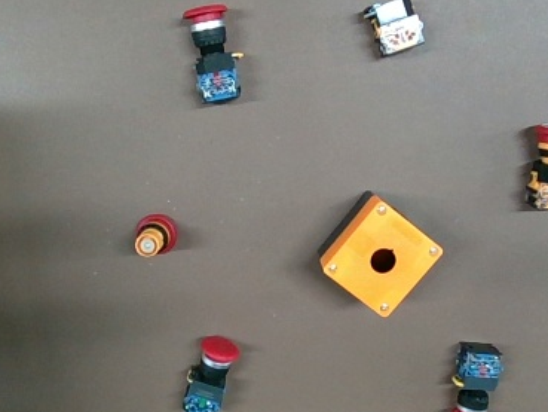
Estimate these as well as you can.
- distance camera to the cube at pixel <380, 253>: 50 cm
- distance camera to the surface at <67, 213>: 54 cm
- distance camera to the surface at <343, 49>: 52 cm
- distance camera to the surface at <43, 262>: 55 cm
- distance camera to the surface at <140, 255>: 55 cm
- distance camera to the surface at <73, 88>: 52 cm
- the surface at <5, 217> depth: 54 cm
